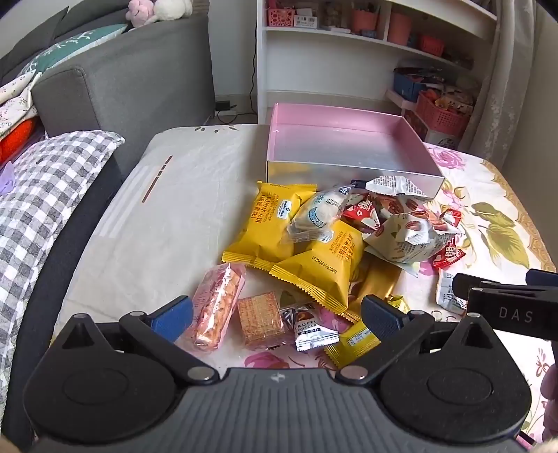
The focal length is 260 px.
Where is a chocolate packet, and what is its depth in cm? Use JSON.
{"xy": [310, 328], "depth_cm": 20.2}
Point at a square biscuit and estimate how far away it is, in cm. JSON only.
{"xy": [260, 319], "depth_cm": 21.5}
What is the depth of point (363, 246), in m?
0.260
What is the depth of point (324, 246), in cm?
23.5
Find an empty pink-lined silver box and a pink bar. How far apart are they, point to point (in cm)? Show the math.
Empty pink-lined silver box: at (349, 139), depth ≈ 43.0 cm
Pink bar: at (216, 307), depth ≈ 20.7 cm
Difference in the image plane ≈ 29.4 cm
Depth difference = 43.0 - 20.7 = 22.3 cm
Straight-line distance = √(difference in the image plane² + depth difference²) = √(29.4² + 22.3²) = 36.9 cm
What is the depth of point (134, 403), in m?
0.044
